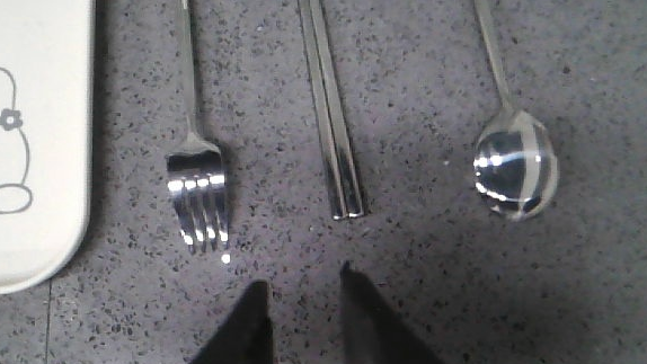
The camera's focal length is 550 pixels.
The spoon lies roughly 16.1 centimetres from the fingertips.
